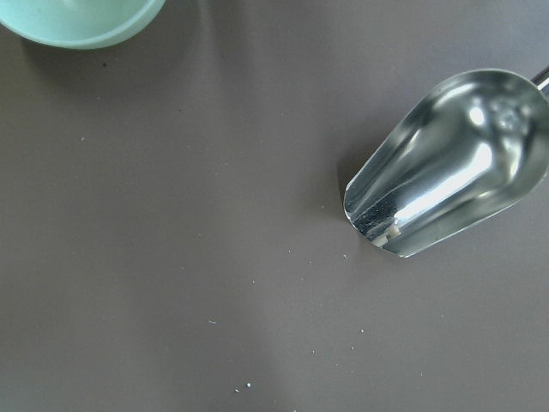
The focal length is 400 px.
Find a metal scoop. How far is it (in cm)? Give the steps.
Position in the image: (466, 154)
Endpoints: (424, 97), (485, 218)
Size in pixels = sqrt((485 - 424)**2 + (218 - 97)**2) = 136 px
Real size ~ 9.7 cm
Distance from the camera = focal length * real size / size in pixels = 400 * 9.7 / 136 = 28.5 cm
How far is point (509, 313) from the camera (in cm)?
31.5
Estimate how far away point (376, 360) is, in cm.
32.0
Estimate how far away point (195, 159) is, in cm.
30.4
